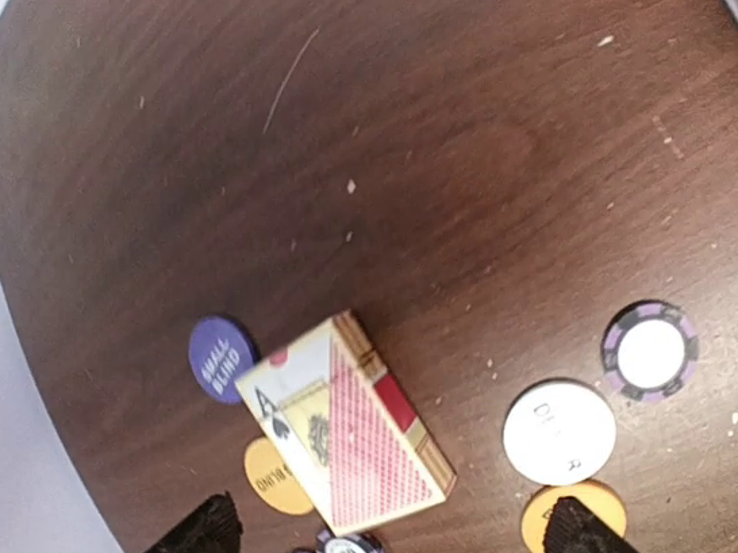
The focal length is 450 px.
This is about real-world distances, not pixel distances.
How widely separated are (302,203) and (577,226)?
11.8cm

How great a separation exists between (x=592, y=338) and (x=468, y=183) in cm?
7.8

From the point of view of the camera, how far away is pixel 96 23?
0.25 meters

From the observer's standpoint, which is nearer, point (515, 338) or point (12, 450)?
point (515, 338)

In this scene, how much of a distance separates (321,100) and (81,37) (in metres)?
0.23

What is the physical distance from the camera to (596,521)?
0.07 meters

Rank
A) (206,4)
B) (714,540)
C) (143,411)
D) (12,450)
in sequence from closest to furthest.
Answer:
(714,540)
(206,4)
(143,411)
(12,450)

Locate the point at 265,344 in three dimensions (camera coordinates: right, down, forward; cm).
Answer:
(-5.2, 3.3, 22.1)

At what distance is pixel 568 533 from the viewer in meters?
0.08

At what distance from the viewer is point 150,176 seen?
241 mm

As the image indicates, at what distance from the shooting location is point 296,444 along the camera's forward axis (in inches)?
7.72

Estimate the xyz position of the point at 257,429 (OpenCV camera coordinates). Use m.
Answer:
(-0.061, 0.082, 0.232)

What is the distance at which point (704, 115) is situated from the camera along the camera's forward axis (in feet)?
0.43

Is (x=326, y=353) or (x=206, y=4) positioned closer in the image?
(x=326, y=353)

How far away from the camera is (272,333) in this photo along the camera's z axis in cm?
21.9

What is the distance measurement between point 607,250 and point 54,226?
0.36m

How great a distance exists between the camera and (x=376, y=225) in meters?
0.19

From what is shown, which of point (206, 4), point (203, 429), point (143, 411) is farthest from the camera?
point (143, 411)

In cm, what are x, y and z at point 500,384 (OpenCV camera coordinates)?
(5.4, 4.4, 17.8)

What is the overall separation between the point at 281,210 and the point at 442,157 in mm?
79

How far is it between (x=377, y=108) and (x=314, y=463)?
15.8cm

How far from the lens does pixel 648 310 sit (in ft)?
0.49
